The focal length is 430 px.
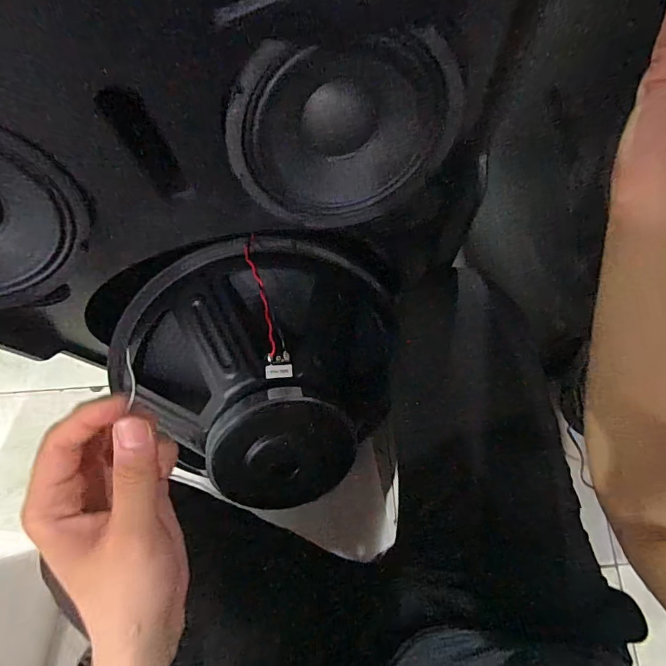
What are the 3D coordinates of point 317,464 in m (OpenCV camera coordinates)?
(-0.020, 0.165, 0.541)

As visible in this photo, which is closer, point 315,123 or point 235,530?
point 315,123

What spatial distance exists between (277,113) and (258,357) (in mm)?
305

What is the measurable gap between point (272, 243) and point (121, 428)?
1.258ft

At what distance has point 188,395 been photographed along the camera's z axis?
54.6cm

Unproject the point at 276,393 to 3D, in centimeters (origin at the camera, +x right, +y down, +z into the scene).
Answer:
(-6.6, 7.1, 50.6)

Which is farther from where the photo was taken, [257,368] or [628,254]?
[257,368]

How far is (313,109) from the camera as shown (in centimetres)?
30.8

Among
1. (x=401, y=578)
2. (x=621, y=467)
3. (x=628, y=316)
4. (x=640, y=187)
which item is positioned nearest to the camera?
(x=640, y=187)

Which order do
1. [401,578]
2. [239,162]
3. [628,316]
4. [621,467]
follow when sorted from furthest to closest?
[401,578] → [239,162] → [621,467] → [628,316]

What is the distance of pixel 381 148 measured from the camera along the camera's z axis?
33.9 centimetres

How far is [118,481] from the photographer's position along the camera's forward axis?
0.22 meters

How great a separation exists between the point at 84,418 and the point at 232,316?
32.5 cm

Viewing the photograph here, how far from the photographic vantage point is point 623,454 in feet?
0.86

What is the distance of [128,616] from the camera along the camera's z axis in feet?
0.73

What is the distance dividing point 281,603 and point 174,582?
0.32m

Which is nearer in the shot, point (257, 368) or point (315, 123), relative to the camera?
point (315, 123)

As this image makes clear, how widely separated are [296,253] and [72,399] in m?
0.58

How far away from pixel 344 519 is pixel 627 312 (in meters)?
0.67

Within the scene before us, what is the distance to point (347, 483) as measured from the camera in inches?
31.14

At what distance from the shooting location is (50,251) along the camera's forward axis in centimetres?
35.4

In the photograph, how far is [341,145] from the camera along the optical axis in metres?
0.33

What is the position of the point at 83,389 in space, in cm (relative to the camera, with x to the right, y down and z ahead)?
(-49.8, 11.5, 88.0)
